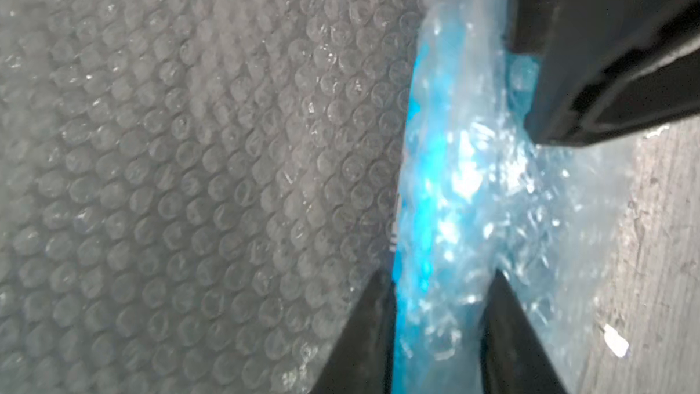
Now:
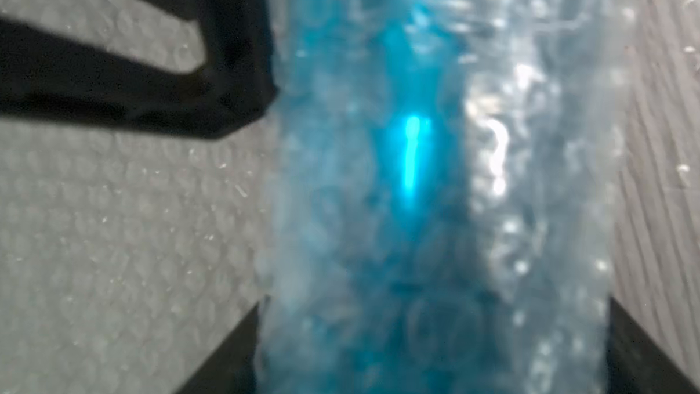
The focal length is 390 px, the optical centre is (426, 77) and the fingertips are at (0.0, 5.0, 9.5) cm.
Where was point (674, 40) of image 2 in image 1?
[616, 159]
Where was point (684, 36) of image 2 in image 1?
[622, 160]
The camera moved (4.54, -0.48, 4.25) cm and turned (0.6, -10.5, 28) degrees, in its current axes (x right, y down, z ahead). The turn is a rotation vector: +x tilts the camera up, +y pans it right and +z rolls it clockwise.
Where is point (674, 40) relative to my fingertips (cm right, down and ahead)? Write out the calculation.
Same point in image 1: (616, 159)
Lens distortion: small
With the camera's turn undone = (616, 159) rotated by (-0.6, 10.5, -28) degrees = (732, 44)
Parallax in x = 732 - 674 = 58 px
Pixels from centre = 732 - 426 = 306 px
Depth = (focal length · move right - pixels from centre · move ahead) / parallax = (390 · 4.54 - 306 · 4.25) / 58 = (1770.6 - 1300.5) / 58 = 470.1 / 58 = 8.1 cm
Right of the camera = (x - centre x) · depth / focal length = (674 - 426) · 8.1 / 390 = 5.2 cm
Down from the camera = (y - centre y) · depth / focal length = (40 - 77) · 8.1 / 390 = -0.8 cm
From the fingertips = (right, down, depth) - fingertips = (5.2, -0.8, 8.1) - (0.0, 5.0, 9.5) = (5.2, -5.8, -1.4) cm
If I closed now, would that point be between the fingertips? no
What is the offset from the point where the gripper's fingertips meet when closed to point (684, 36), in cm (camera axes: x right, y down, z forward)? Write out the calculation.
Same point in image 1: (622, 160)
Lens distortion: small, but non-square pixels can throw off triangulation
Estimated depth ≈ 8.8 cm
Right of the camera = (x - centre x) · depth / focal length = (684 - 426) · 8.8 / 390 = 5.8 cm
Down from the camera = (y - centre y) · depth / focal length = (36 - 77) · 8.8 / 390 = -0.9 cm
From the fingertips = (right, down, depth) - fingertips = (5.8, -0.9, 8.8) - (0.0, 5.0, 9.5) = (5.8, -5.9, -0.7) cm
If I closed now, would that point be between the fingertips? no
